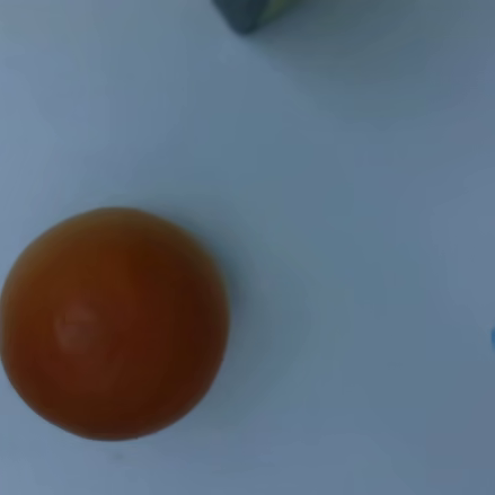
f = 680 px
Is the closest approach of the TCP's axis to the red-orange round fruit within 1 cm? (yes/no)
No.
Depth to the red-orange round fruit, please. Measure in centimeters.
17.4
